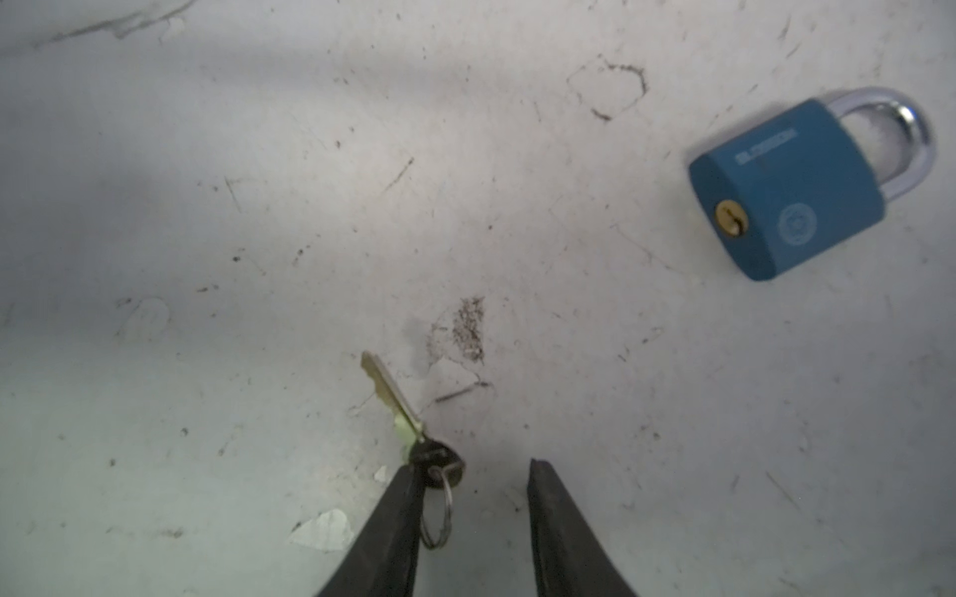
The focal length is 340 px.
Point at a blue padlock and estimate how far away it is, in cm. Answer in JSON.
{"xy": [785, 190], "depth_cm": 8.9}
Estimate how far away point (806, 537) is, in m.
0.094
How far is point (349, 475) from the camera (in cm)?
10.0
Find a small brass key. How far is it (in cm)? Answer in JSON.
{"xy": [394, 398], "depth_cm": 10.2}
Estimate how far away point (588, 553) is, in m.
0.062
